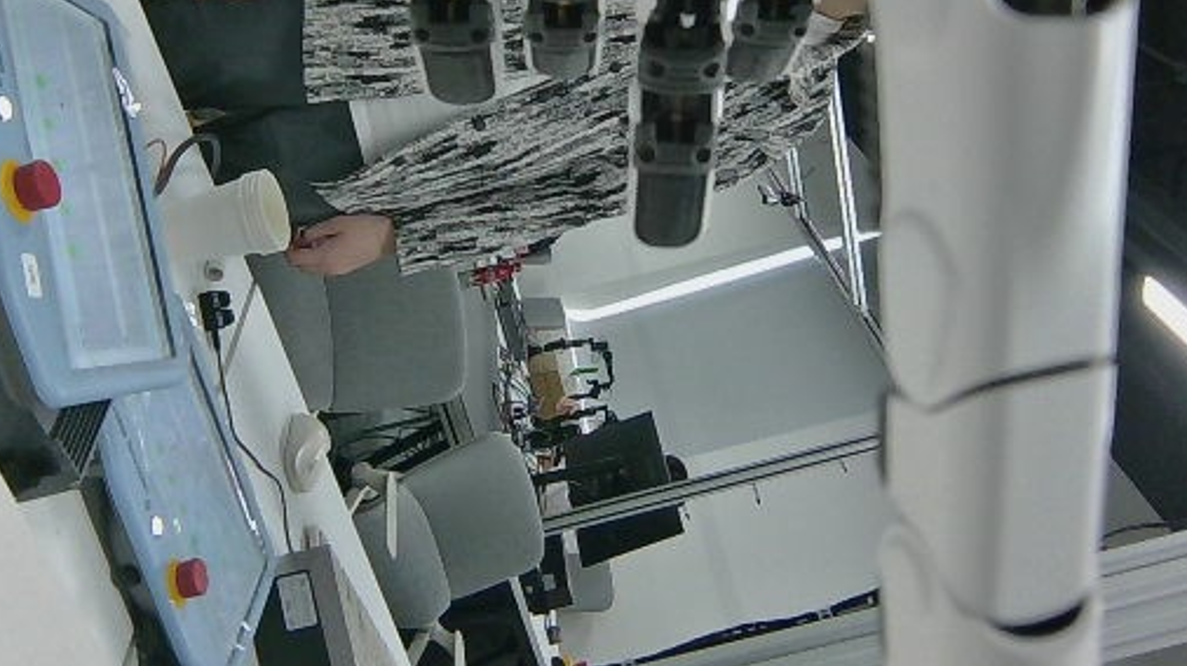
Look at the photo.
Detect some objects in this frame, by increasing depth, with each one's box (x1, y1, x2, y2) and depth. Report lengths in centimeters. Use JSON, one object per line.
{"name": "white computer mouse", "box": [282, 413, 331, 492], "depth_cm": 130.4}
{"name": "gray office chair", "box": [249, 253, 495, 413], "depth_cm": 206.9}
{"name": "gray office chair", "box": [354, 434, 544, 631], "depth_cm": 254.5}

